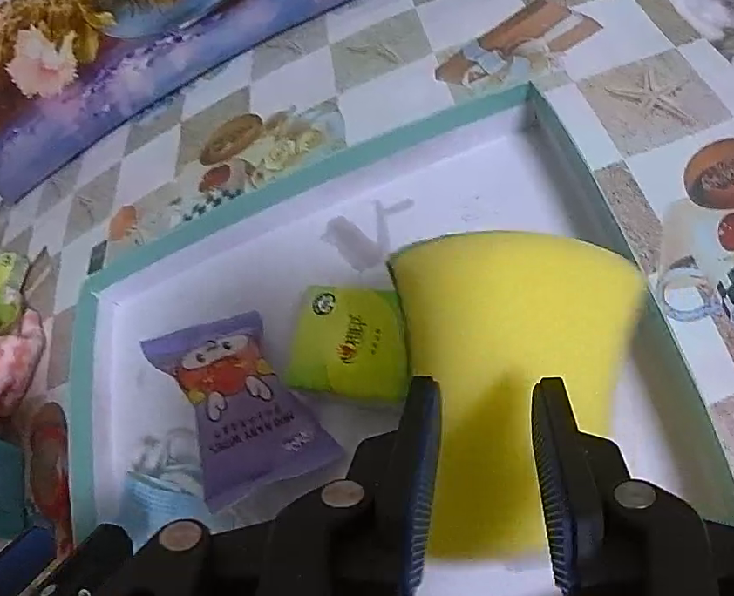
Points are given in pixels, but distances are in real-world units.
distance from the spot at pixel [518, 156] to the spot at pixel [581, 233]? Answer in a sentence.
I'd say 0.057 m.
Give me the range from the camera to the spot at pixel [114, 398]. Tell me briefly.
0.298 m.
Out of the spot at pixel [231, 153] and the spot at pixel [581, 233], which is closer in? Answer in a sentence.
The spot at pixel [581, 233] is nearer the lens.
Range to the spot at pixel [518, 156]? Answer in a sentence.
That's 0.250 m.
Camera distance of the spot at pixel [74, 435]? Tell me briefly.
Looks like 0.264 m.
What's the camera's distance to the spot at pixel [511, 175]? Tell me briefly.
Estimated at 0.247 m.
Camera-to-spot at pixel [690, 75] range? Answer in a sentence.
Its depth is about 0.229 m.
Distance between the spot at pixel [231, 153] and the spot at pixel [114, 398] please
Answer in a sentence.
That's roughly 0.174 m.
